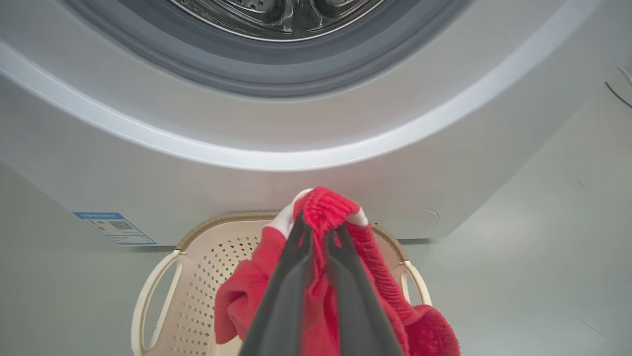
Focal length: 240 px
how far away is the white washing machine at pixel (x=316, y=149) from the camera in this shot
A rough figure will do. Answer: 25 cm
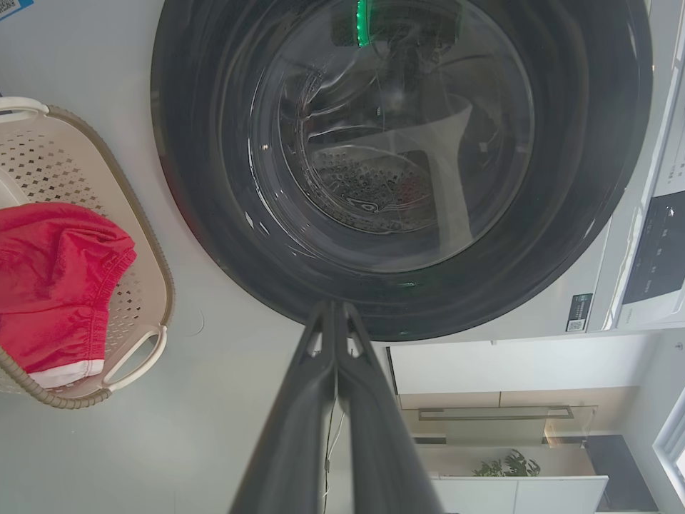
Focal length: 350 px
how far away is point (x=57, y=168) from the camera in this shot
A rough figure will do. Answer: 36 cm
